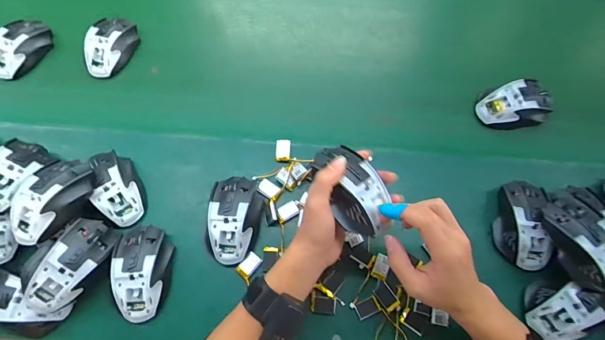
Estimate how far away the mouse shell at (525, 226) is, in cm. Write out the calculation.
Opposite edges: (514, 180), (527, 271)
Physical span ≈ 12.4 cm
Span in pixels = √((527 - 514)² + (271 - 180)²) = 92 px
Focal length ≈ 360 px
Depth = focal length × physical span / span in pixels = 360 × 12.4 / 92 = 48.5 cm
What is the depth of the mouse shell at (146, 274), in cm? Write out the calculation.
Opposite edges: (147, 225), (134, 323)
Physical span ≈ 12.8 cm
Span in pixels = √((147 - 134)² + (323 - 225)²) = 99 px
Depth = focal length × physical span / span in pixels = 360 × 12.8 / 99 = 46.5 cm
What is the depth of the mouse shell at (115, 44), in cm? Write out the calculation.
Opposite edges: (109, 18), (109, 78)
Physical span ≈ 10.2 cm
Span in pixels = 78 - 18 = 60 px
Depth = focal length × physical span / span in pixels = 360 × 10.2 / 60 = 61.2 cm
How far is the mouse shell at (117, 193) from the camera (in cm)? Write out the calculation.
Opposite edges: (114, 150), (114, 225)
Physical span ≈ 10.5 cm
Span in pixels = 225 - 150 = 75 px
Depth = focal length × physical span / span in pixels = 360 × 10.5 / 75 = 50.4 cm
